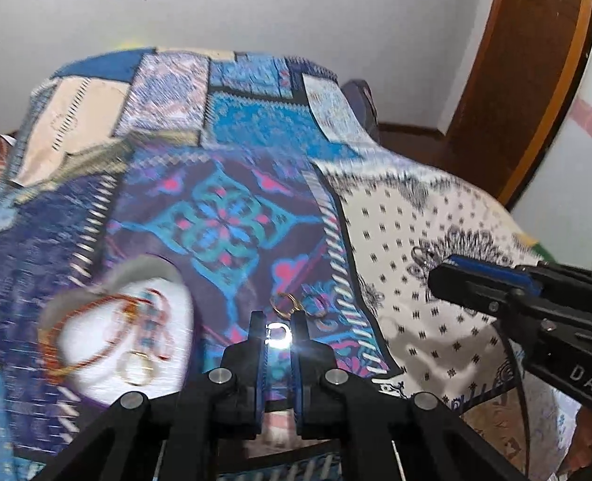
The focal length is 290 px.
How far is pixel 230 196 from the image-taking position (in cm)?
23.5

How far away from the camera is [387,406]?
0.067m

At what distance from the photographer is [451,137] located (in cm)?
186.0

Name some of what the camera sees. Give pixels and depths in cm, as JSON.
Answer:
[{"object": "patchwork bedspread", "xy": [443, 344], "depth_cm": 19.7}, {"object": "white jewelry dish", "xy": [124, 344], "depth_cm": 12.6}]

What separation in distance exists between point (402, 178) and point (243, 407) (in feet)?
1.081

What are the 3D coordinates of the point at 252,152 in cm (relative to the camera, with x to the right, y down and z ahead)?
(-4.7, -9.7, 30.4)

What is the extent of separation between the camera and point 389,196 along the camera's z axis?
0.294 meters

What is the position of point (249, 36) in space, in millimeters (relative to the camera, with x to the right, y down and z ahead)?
(-205, -977, 1116)

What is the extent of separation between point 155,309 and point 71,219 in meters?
0.136

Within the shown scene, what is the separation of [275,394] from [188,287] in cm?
9.3

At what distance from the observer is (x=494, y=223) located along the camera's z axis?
0.892 ft

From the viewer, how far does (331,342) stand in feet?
0.611

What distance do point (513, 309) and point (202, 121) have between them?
527 millimetres

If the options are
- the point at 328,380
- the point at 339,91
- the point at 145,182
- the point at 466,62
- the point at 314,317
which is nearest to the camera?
the point at 328,380

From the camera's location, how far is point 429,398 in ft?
0.212

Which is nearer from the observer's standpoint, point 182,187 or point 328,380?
point 328,380

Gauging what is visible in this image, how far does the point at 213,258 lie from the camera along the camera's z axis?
206mm

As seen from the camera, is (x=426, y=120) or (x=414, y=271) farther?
(x=426, y=120)
